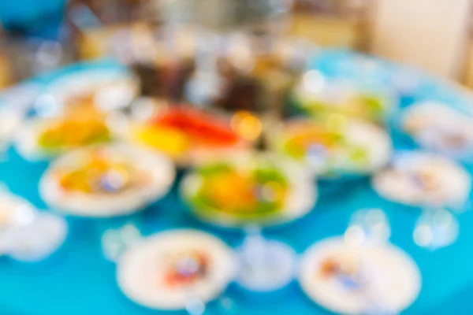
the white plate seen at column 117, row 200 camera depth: 159.4 centimeters
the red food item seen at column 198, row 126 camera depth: 180.2 centimeters
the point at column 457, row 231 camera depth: 155.7 centimeters
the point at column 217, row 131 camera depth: 179.3 centimeters
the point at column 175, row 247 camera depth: 150.7 centimeters
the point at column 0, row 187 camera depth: 166.3 centimeters
